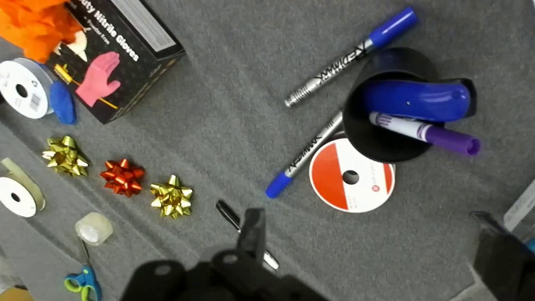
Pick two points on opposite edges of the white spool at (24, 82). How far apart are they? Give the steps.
True size ~ 8.3 cm
Edges: (24, 58), (24, 115)
Size in pixels = 115 - 58 = 57 px
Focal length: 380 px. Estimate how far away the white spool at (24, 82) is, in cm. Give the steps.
Depth = focal length * true size / size in pixels = 380 * 8.3 / 57 = 55.3 cm
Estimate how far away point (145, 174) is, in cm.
56.8
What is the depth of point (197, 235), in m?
0.604
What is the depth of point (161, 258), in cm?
65.8
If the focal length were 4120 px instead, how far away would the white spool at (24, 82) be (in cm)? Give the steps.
Depth = focal length * true size / size in pixels = 4120 * 8.3 / 57 = 599.9 cm
